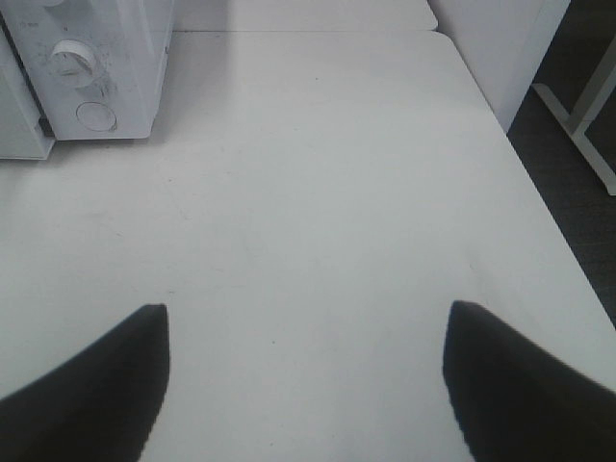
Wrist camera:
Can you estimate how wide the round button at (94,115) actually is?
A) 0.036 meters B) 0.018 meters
A
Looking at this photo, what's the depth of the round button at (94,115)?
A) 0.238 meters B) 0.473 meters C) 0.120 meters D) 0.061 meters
B
